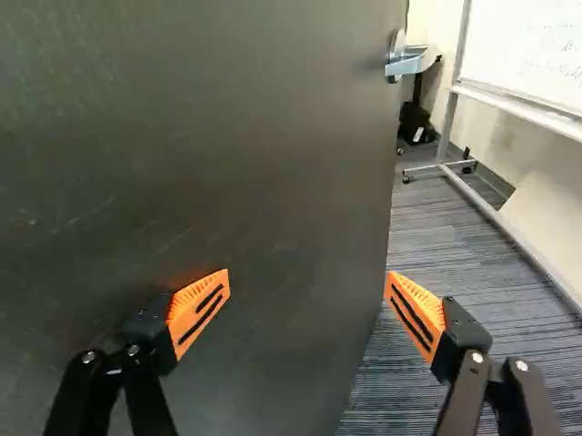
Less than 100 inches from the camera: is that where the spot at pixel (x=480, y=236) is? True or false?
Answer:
True.
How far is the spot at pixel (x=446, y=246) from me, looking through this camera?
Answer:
49.5 inches.
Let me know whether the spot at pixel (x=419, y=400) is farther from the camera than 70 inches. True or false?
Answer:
False.
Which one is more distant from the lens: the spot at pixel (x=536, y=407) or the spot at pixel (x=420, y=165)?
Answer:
The spot at pixel (x=420, y=165).
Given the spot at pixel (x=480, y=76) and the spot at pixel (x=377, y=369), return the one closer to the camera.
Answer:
The spot at pixel (x=377, y=369).
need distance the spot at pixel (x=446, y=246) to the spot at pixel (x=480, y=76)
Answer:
37.9 inches.
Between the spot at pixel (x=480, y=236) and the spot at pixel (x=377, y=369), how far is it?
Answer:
39.2 inches.
